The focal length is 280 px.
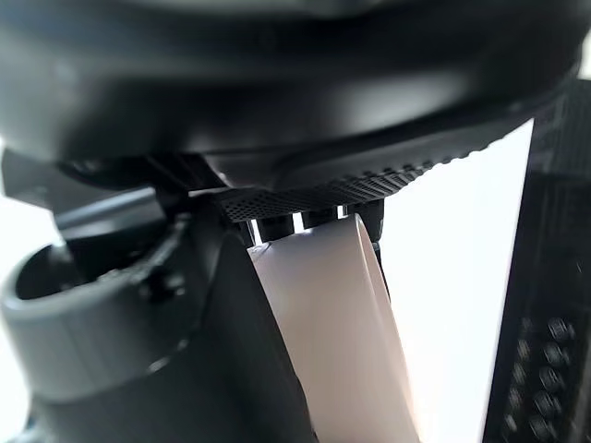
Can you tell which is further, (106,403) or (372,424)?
(372,424)

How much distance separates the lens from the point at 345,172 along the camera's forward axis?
69 millimetres

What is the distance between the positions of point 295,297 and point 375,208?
6.6 centimetres

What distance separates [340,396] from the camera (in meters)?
0.090

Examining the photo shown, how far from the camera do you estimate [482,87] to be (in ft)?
0.187

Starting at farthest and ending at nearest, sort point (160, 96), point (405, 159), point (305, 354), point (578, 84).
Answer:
1. point (578, 84)
2. point (305, 354)
3. point (405, 159)
4. point (160, 96)

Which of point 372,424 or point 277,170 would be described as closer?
point 277,170

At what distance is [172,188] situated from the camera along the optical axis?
61 millimetres

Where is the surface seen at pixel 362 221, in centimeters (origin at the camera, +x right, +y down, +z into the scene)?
(3.3, -0.5, 13.5)

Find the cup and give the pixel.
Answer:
(333, 314)

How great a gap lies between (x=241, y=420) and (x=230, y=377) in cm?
1.0

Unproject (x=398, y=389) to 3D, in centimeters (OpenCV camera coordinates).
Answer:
(3.5, 5.3, 9.4)

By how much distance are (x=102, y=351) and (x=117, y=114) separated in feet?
0.139

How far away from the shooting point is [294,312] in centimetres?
10.2

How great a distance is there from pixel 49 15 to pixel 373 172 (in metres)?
0.066

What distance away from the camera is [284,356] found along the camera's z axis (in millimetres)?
77

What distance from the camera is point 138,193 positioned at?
5.6 cm

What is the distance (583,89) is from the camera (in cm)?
20.4
